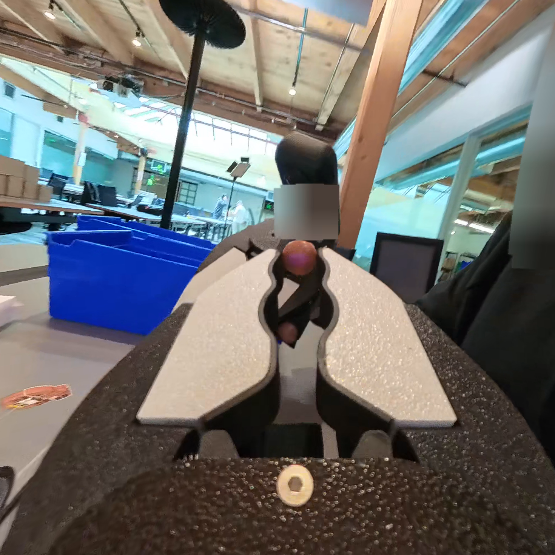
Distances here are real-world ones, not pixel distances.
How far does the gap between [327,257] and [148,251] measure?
0.518 m

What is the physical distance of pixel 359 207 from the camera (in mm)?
1875

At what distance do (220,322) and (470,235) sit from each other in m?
5.080

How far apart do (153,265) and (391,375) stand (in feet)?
1.130

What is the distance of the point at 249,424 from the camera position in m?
0.071

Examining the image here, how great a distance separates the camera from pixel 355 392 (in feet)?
0.218

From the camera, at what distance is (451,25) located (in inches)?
78.93

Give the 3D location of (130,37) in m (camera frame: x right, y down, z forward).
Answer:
(-2.291, -3.766, 4.999)

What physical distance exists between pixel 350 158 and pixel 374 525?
2.007 m

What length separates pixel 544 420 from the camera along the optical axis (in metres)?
0.224

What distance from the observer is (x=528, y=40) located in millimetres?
2402

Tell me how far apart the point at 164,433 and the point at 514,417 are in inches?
2.82

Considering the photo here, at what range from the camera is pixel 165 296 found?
0.378 meters

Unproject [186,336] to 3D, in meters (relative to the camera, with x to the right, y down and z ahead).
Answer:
(-0.024, 0.016, 0.084)

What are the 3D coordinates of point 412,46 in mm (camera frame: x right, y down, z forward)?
(1111, -1873, 2409)

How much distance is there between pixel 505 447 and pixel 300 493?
40 mm

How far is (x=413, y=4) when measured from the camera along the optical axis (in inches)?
66.31

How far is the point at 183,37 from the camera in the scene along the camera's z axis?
457.2 cm
